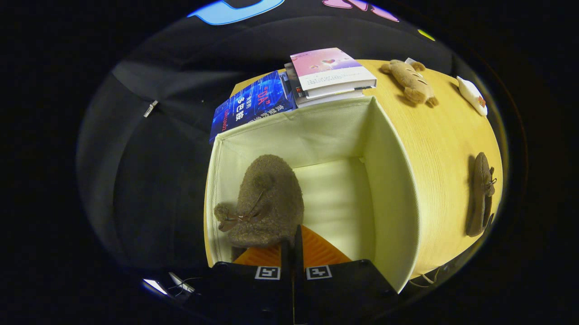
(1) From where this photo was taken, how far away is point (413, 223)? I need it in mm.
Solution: 86 mm.
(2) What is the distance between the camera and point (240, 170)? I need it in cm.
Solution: I'd estimate 20.8 cm.
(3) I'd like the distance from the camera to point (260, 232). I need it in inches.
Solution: Looks like 4.2 in.
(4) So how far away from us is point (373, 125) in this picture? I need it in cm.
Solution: It's roughly 16.0 cm from the lens.
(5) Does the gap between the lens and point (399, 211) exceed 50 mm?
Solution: Yes
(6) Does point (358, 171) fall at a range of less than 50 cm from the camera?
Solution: Yes
